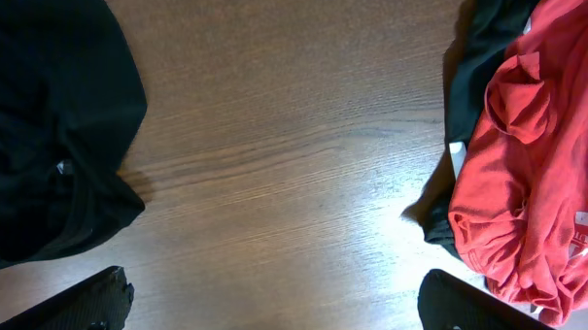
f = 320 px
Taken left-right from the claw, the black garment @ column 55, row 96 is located 18.4 cm left.
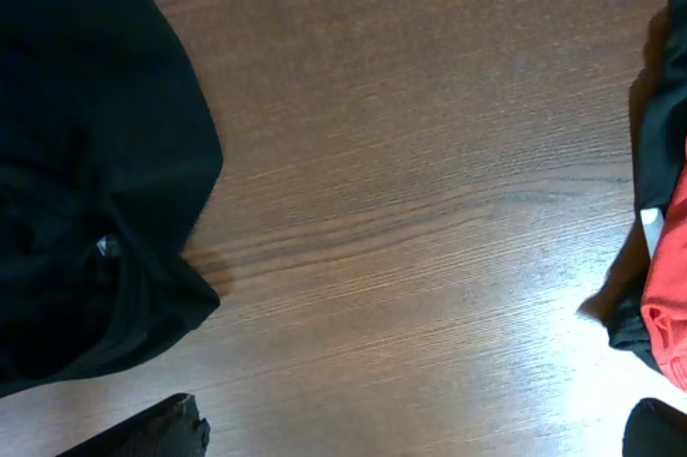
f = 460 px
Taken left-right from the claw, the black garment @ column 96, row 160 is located 19.4 cm left.
